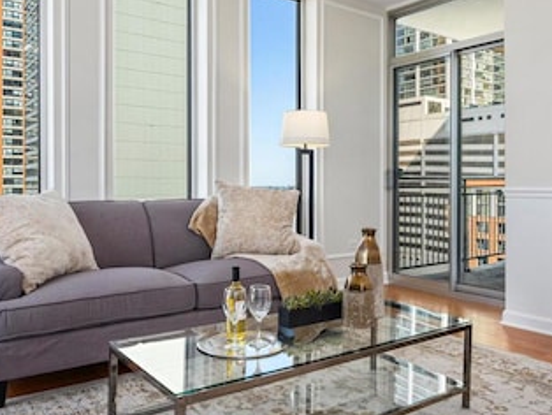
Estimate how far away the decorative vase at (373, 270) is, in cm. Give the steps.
Edges: (363, 227), (378, 318)
Actual size ≈ 40.2 cm
Apparent size = √((378 - 363)² + (318 - 227)²) = 92 px
Focal length ≈ 550 px
Depth = focal length · actual size / apparent size = 550 · 40.2 / 92 = 240.3 cm
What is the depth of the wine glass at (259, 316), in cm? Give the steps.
Edges: (259, 283), (261, 348)
Actual size ≈ 23.7 cm
Apparent size = √((261 - 259)² + (348 - 283)²) = 65 px
Depth = focal length · actual size / apparent size = 550 · 23.7 / 65 = 200.5 cm
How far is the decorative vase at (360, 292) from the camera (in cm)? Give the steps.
Edges: (358, 264), (358, 329)
Actual size ≈ 27.0 cm
Apparent size = 329 - 264 = 65 px
Depth = focal length · actual size / apparent size = 550 · 27.0 / 65 = 228.5 cm
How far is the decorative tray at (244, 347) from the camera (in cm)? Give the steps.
Edges: (195, 343), (281, 351)
Actual size ≈ 30.5 cm
Apparent size = √((281 - 195)² + (351 - 343)²) = 86 px
Depth = focal length · actual size / apparent size = 550 · 30.5 / 86 = 195.1 cm
